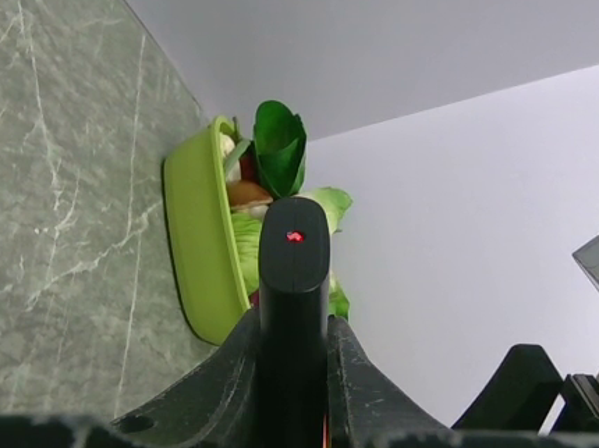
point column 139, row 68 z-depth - 66 centimeters
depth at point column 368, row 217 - 94 centimeters
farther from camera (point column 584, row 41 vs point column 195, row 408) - point column 584, row 41
